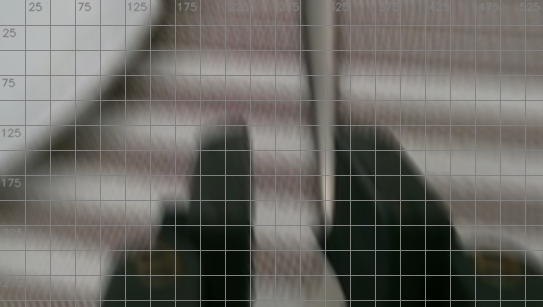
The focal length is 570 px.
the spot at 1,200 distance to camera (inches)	6.3
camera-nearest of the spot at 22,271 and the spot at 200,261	spot at 200,261
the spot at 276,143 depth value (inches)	6.2
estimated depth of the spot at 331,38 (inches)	6.6
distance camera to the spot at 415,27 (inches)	6.8
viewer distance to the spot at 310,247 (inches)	5.5
